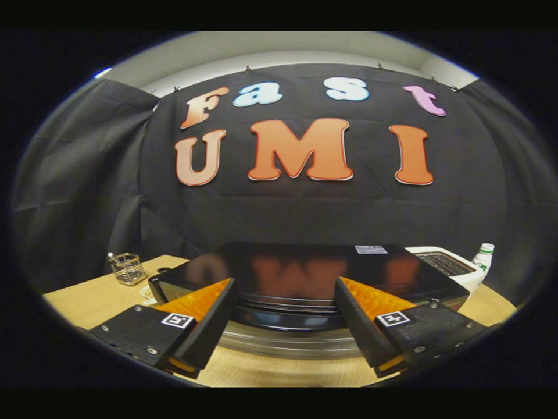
[request] Find the distance between the toaster oven at <305, 273> and the camera.
[reply] Around 0.198 m.
[request] Give me the depth of the spot at <348, 294>.
[reply] Around 0.114 m.
[request] What is the distance between the camera and the spot at <406, 267>?
[reply] Around 0.183 m.
